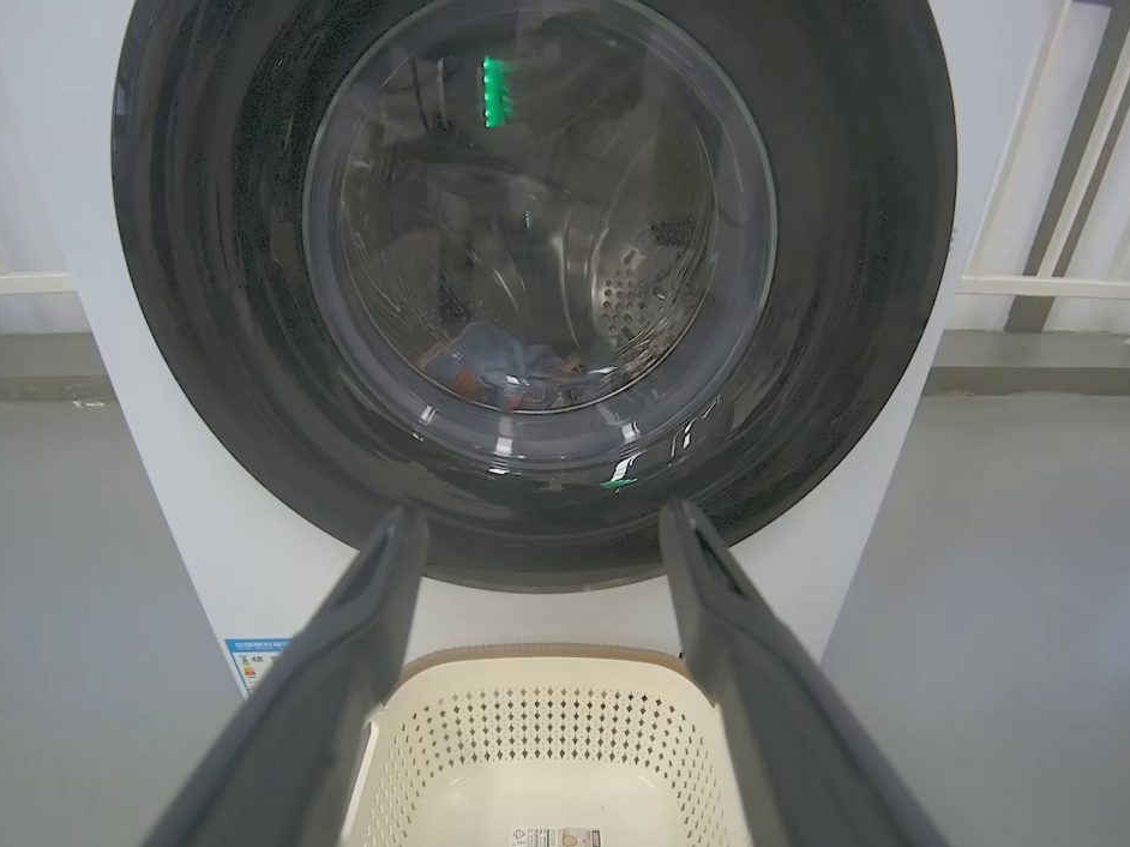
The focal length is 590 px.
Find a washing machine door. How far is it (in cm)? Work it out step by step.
Pixel: (848, 239)
Edges: (138, 296), (935, 296)
Span in pixels = 935 - 138 = 797 px
Actual span: about 45.1 cm
Distance from the camera = focal length * actual span / span in pixels = 590 * 45.1 / 797 = 33.4 cm
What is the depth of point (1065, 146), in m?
1.18
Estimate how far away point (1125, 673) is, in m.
0.62
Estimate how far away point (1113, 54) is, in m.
1.07
